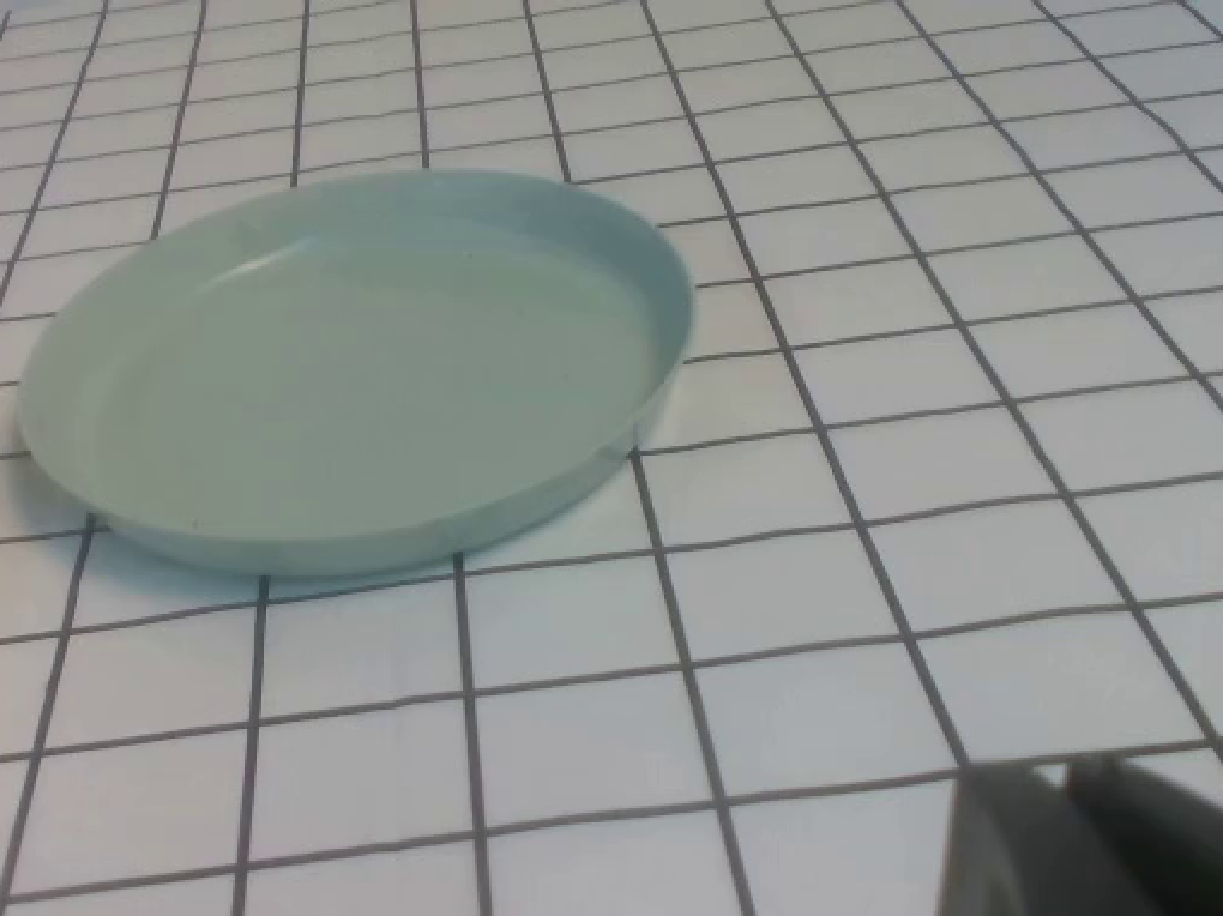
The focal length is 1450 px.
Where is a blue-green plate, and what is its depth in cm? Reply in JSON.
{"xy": [370, 372], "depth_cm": 41.8}
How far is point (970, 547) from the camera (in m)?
0.342
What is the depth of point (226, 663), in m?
0.342
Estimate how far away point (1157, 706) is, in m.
0.300
